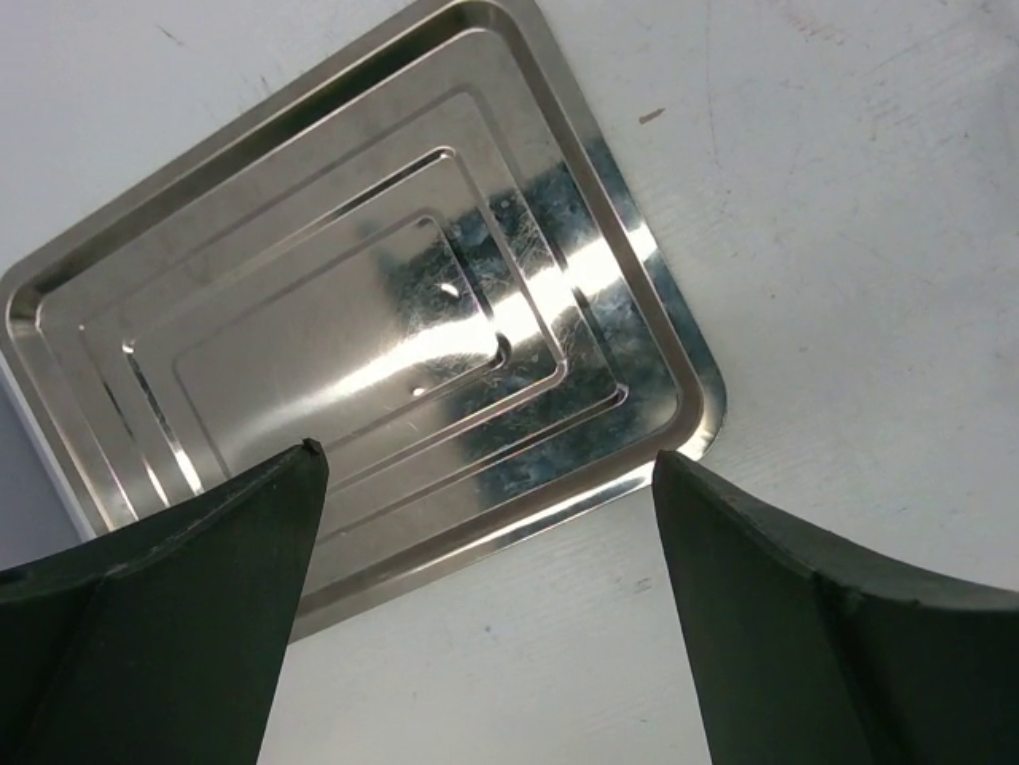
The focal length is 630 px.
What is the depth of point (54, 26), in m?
0.338
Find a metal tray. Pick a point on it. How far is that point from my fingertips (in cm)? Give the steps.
Where the fingertips would meet: at (485, 462), depth ≈ 14.9 cm
Metal tray: at (402, 266), depth ≈ 32.1 cm
Ahead = object depth − fingertip depth = 32.1 − 14.9 = 17.2 cm
Right of the fingertips ≈ -4.8 cm
Down from the fingertips ≈ -8.0 cm
Total distance = √(ahead² + right² + down²) = √(17.2² + (-4.8)² + (-8.0)²) = 19.6 cm
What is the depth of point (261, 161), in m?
0.327
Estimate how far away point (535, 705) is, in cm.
33.4
